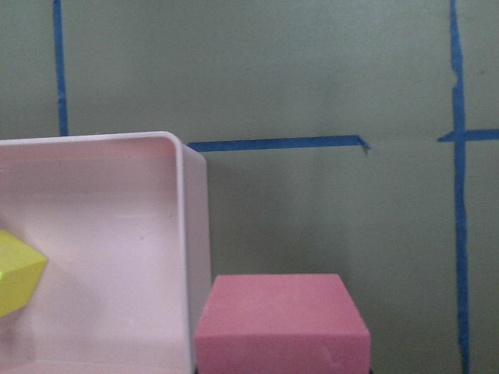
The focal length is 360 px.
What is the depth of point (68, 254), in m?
0.387
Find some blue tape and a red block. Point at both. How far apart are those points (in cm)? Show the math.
Blue tape: at (58, 13), depth ~ 38.5 cm
Red block: at (290, 323), depth ~ 13.7 cm
Difference across the image ~ 32.5 cm
Depth difference = 38.5 - 13.7 = 24.8 cm
Straight-line distance = sqrt(difference across the image**2 + depth difference**2) = sqrt(32.5**2 + 24.8**2) = 40.9 cm
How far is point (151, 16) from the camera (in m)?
0.370
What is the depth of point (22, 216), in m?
0.394
